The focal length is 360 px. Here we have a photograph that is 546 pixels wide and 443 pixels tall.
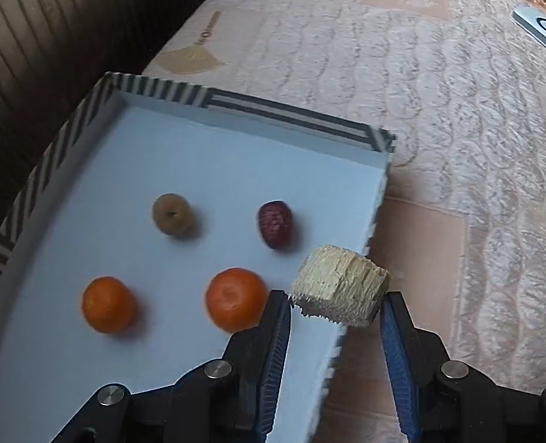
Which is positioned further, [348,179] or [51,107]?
[51,107]

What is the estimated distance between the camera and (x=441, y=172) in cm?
23.0

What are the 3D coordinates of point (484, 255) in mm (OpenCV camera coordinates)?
(133, 22, 200)

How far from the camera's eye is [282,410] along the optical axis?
0.558ft

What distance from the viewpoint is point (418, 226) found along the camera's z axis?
0.212 m

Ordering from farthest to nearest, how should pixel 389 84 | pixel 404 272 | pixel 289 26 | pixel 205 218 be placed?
pixel 289 26 > pixel 389 84 > pixel 205 218 > pixel 404 272

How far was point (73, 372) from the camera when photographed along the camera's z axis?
0.603 feet

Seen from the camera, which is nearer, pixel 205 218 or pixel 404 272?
pixel 404 272

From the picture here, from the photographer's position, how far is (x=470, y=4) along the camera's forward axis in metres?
0.336

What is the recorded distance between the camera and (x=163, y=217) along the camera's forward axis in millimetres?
202

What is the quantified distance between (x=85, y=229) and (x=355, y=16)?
1.037 feet

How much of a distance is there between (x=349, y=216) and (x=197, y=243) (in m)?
0.094

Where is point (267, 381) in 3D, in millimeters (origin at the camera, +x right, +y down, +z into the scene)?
(-2, 38, 80)

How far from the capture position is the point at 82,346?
0.628 feet

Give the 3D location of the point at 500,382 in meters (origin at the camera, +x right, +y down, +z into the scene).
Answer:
(0.128, 0.096, 0.163)

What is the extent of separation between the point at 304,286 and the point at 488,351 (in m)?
0.141

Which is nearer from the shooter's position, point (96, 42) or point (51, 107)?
point (51, 107)

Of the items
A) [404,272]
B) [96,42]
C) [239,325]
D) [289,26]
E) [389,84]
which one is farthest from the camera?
[96,42]

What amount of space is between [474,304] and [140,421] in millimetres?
190

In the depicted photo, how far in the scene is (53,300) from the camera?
8.07 inches

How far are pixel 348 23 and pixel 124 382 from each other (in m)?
0.356

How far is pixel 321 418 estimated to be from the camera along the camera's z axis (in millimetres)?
168

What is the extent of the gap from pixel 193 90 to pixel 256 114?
48mm
